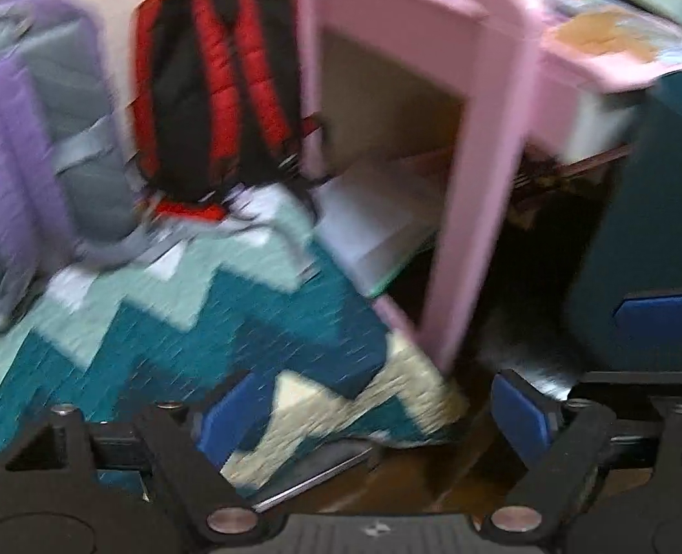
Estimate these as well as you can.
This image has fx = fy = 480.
When the point at (316, 261) and the point at (298, 387) are compared by distance to the camera, the closer is the point at (298, 387).
Measured from the camera, the point at (329, 410) is 56.8 cm away.
Measured from the camera, the point at (556, 361) is 48.2 cm away.
From the camera's viewpoint, the closer of the point at (386, 130) and the point at (245, 139) is the point at (245, 139).
The estimated distance from the point at (556, 361) to the point at (245, 139) is 53.8 cm.
